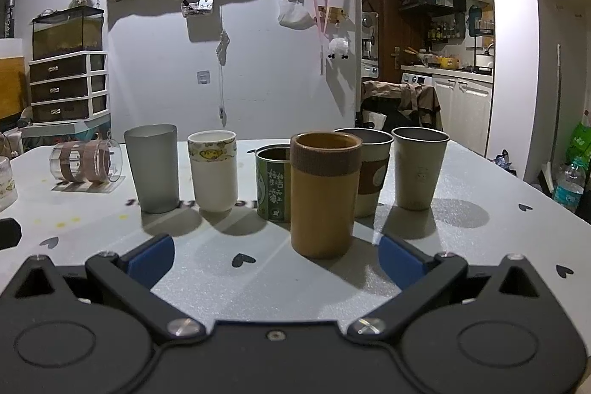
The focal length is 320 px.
On a slide of this picture viewed from its reverse side, which way from the tan cup at pixel (x=325, y=160) is the frosted grey cup at pixel (x=150, y=145), left or right? Answer: right
To put the frosted grey cup at pixel (x=150, y=145) dead centre, is aiming the camera a bit more to the right the correct fix? Answer: no
